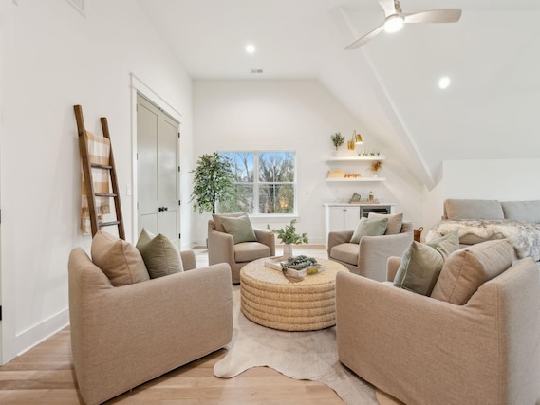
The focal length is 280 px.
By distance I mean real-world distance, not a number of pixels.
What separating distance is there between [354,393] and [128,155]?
11.0ft

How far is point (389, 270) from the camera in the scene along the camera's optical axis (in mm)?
2091

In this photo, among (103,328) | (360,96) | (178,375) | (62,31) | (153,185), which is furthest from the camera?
(360,96)

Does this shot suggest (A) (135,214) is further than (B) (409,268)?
Yes

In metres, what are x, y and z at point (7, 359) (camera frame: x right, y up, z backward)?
(-1.71, -1.03, -1.90)

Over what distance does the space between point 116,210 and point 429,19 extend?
3569mm

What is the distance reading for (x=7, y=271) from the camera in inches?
75.9

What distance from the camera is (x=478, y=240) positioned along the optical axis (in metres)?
4.24

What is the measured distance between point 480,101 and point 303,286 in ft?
14.4

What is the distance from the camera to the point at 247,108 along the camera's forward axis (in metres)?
6.12

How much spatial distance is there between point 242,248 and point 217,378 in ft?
5.97

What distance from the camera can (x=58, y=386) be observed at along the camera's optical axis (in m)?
1.64

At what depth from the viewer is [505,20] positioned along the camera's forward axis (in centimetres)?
340

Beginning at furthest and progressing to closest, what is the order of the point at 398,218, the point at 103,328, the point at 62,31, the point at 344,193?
the point at 344,193 > the point at 398,218 > the point at 62,31 > the point at 103,328

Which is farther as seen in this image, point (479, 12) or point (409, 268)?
point (479, 12)

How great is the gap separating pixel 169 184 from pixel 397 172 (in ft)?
15.4

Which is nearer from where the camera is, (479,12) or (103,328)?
(103,328)

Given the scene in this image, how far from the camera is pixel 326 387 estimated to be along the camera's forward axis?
1.55 meters

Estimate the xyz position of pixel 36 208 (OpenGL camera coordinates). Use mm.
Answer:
(-1745, -43, -2170)

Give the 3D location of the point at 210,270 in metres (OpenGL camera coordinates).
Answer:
(-0.39, -0.44, -1.84)

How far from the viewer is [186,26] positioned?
13.5 ft

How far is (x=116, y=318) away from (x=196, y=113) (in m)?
5.39

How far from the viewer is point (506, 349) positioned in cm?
106
